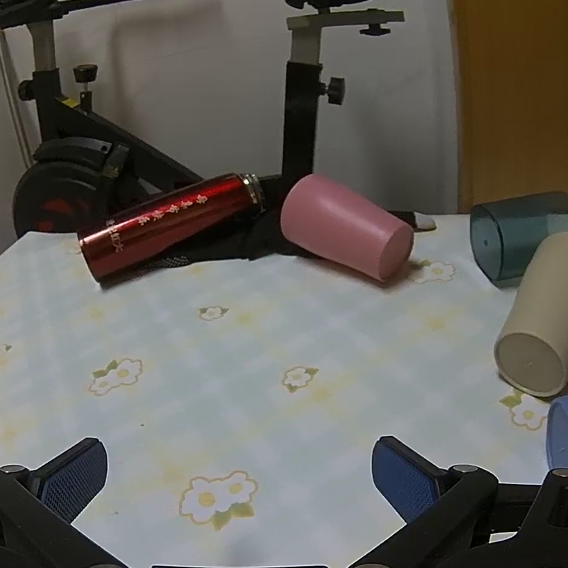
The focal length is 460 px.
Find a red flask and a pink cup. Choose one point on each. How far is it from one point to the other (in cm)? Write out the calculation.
Red flask: pixel (170, 224), depth ≈ 45.3 cm
Pink cup: pixel (346, 235), depth ≈ 36.4 cm
Gap across the image ≈ 16.4 cm
Depth gap = 45.3 - 36.4 = 8.9 cm
Total distance = √(gap across the image² + depth gap²) = √(16.4² + 8.9²) = 18.7 cm
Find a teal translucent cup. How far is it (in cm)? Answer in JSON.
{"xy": [525, 242], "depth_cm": 30.1}
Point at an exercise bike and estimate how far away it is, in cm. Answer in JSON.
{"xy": [123, 142], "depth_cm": 90.0}
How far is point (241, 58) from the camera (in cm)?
95.1
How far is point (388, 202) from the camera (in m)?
1.099
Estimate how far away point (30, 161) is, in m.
1.202
